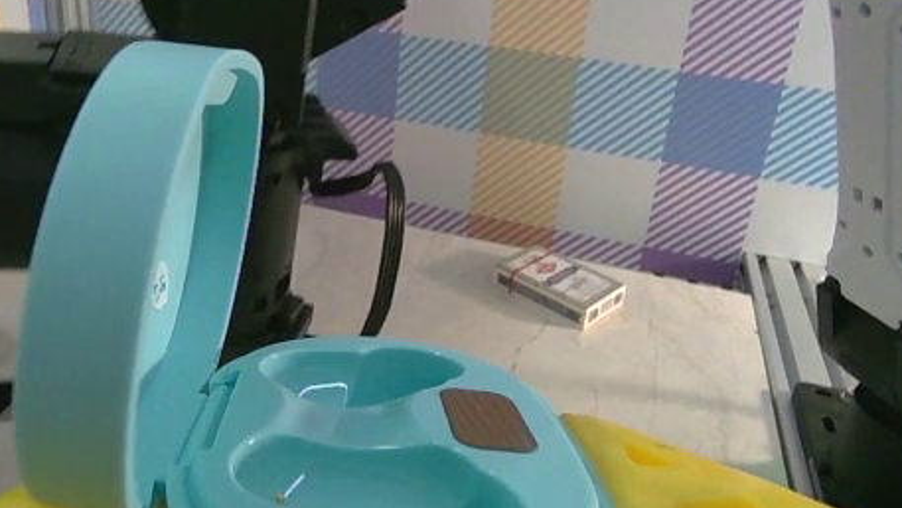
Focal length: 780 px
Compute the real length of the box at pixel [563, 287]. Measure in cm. 9.3 centimeters
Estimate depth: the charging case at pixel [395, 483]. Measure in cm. 7.2 centimeters
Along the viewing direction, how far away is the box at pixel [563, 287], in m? 0.615 meters
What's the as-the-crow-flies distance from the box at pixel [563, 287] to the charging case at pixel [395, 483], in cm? 56.4 centimeters
